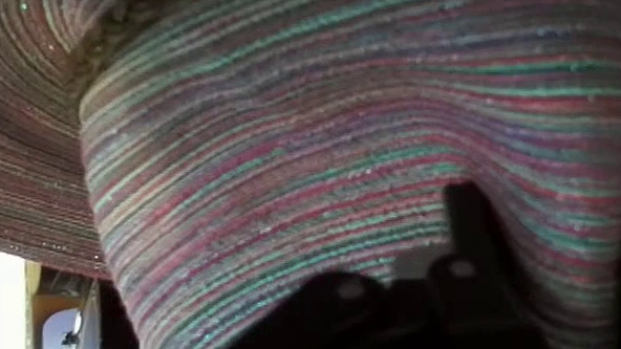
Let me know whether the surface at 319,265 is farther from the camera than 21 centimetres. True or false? False.
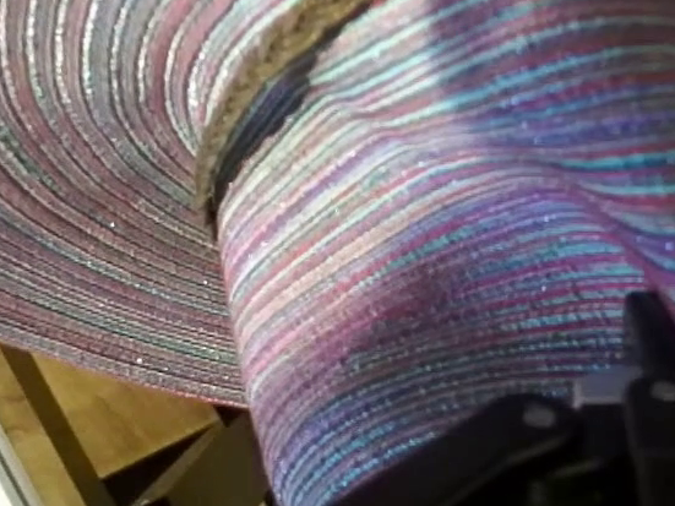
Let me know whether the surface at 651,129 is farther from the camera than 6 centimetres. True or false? True.
